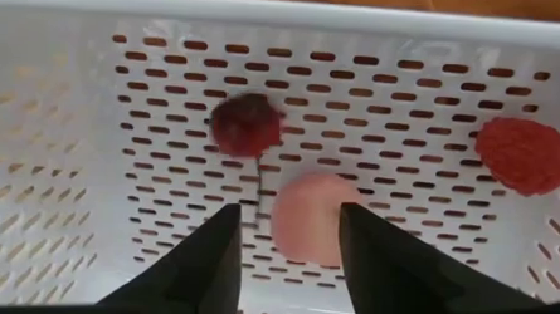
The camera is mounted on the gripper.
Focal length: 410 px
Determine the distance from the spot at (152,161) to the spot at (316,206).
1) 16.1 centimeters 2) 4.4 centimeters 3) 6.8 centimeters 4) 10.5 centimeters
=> 3) 6.8 centimeters
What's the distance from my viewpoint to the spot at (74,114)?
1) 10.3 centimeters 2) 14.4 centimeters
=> 2) 14.4 centimeters
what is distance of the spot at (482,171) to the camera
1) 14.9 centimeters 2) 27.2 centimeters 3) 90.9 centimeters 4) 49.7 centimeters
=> 1) 14.9 centimeters
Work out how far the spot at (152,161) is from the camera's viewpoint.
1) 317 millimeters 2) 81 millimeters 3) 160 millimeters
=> 3) 160 millimeters
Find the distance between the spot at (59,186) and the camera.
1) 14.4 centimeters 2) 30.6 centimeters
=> 1) 14.4 centimeters
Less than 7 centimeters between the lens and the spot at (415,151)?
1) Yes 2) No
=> 2) No
